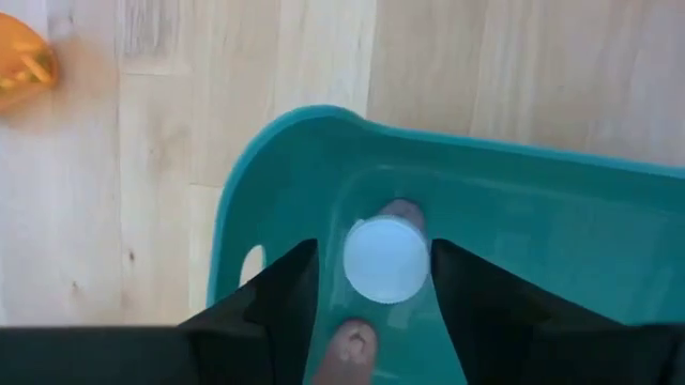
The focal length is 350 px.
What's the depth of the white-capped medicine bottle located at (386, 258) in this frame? The estimated depth of the white-capped medicine bottle located at (386, 258) from the camera is 103 millimetres.
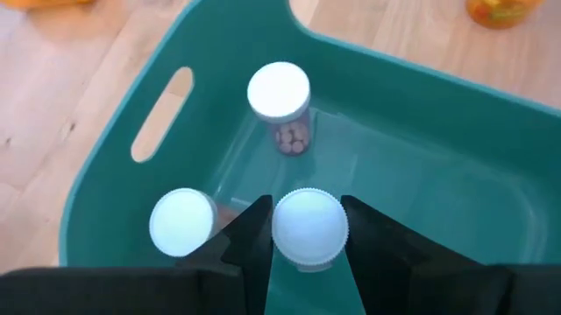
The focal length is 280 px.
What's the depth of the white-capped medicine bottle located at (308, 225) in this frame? The estimated depth of the white-capped medicine bottle located at (308, 225) from the camera is 93 millimetres.
